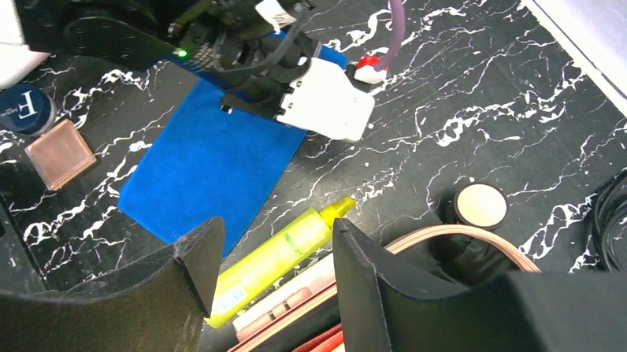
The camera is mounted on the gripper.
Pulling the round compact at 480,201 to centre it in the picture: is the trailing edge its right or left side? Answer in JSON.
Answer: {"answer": "right"}
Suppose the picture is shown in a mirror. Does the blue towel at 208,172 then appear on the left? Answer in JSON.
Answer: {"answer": "no"}
